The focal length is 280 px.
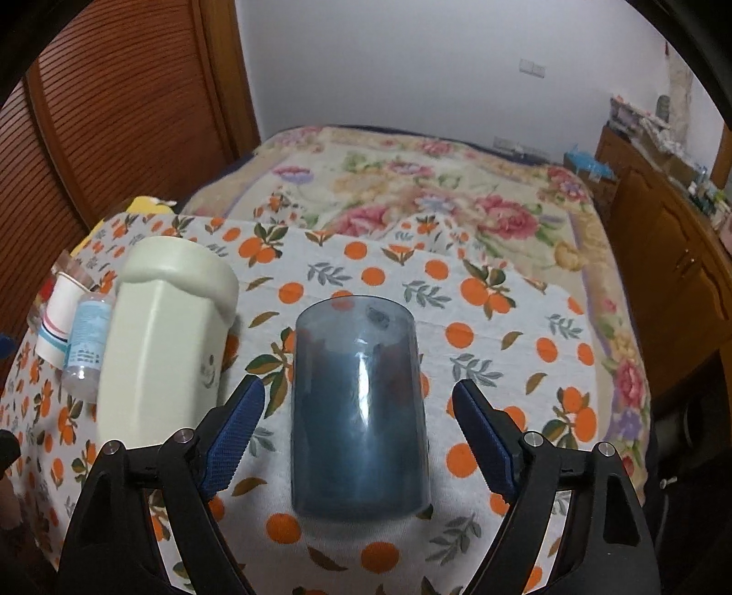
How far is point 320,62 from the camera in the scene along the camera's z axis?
1362 millimetres

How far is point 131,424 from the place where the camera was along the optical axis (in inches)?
3.45

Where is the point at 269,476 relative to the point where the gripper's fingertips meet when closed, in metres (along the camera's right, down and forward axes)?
(-0.053, 0.064, 0.007)

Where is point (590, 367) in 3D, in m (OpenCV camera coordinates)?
(0.182, 0.050, 0.161)

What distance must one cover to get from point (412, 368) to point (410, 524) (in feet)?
0.305

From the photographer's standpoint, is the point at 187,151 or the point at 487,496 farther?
the point at 187,151

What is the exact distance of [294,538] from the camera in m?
0.113

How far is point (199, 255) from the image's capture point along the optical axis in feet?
0.459

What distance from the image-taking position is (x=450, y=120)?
59.17 inches

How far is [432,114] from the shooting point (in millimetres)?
1507

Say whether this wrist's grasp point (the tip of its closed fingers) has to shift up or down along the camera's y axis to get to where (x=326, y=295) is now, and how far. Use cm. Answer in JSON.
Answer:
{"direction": "up", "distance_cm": 4.3}

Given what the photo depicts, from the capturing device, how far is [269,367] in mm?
178

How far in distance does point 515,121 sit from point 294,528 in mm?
2074

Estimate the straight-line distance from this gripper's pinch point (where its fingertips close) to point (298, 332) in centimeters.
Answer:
3.8

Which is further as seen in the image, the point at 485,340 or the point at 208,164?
the point at 208,164

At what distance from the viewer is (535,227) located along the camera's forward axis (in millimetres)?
667

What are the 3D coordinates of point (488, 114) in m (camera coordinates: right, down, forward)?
(0.838, -1.221, 1.374)

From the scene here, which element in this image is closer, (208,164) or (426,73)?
(208,164)

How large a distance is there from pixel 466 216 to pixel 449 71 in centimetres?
132.9

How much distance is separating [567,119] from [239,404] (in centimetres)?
214.2

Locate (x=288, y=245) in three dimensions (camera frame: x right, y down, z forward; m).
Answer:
(-0.064, -0.053, 0.247)

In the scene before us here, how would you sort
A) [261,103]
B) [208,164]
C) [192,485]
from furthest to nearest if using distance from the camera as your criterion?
[261,103]
[208,164]
[192,485]

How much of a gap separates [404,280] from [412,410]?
0.127m

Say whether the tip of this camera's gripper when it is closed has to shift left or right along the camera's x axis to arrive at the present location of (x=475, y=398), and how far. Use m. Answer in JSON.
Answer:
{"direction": "right", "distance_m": 0.042}

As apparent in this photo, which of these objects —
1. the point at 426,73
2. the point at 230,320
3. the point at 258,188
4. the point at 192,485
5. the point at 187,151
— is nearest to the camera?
the point at 192,485

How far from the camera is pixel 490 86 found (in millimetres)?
1215

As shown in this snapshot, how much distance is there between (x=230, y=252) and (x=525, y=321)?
0.264 metres
